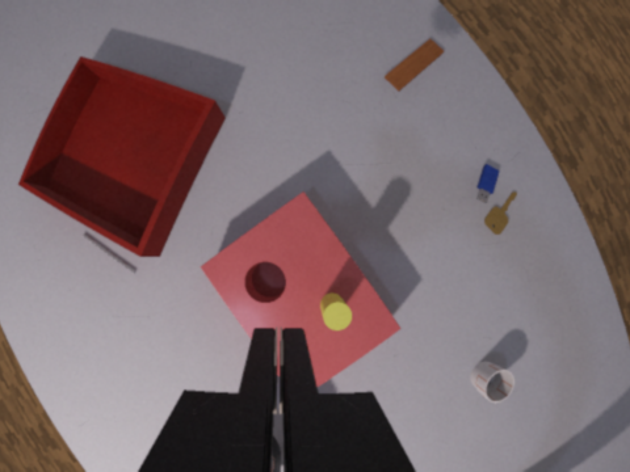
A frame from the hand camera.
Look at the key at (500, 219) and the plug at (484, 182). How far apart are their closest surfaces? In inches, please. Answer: Approx. 0.4 in.
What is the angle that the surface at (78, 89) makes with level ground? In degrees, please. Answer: Approx. 90 degrees.
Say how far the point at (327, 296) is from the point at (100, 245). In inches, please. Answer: Approx. 10.1 in.
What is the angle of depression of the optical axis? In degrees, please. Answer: Approx. 87 degrees.
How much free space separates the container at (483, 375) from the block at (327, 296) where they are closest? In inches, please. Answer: Approx. 4.5 in.
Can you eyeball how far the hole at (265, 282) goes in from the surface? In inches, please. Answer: Approx. 1.7 in.
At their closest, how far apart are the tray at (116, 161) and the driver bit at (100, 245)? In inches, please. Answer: Approx. 0.7 in.
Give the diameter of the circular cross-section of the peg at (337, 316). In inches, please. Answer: Approx. 0.8 in.
